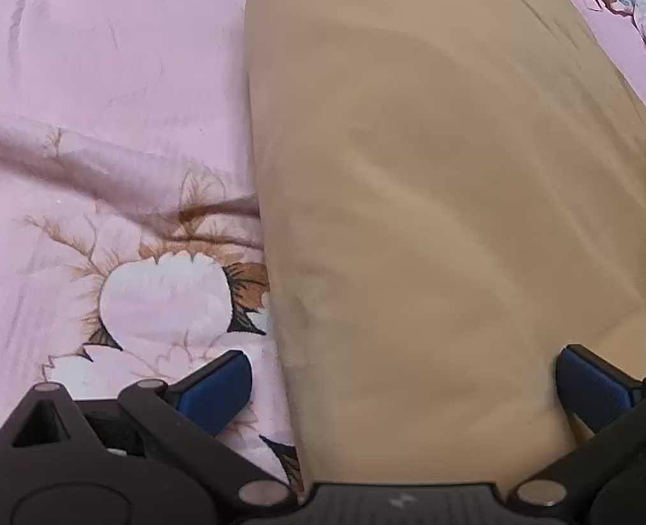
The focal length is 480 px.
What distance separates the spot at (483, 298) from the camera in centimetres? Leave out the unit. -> 12.7
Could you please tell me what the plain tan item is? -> A piece of folded fabric
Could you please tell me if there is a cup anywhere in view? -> No, there is no cup in view.
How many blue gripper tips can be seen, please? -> There are two blue gripper tips.
